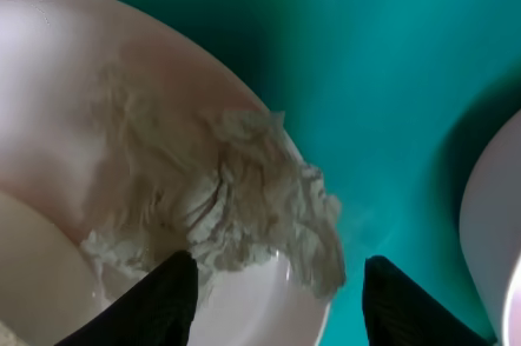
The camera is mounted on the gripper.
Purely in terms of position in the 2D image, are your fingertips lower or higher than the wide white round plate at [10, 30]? Lower
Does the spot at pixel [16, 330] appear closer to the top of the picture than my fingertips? No
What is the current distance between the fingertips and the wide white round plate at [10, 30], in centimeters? Approx. 9.3 cm
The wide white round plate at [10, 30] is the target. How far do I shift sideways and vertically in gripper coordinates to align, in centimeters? Left 7.0 cm and up 5.3 cm
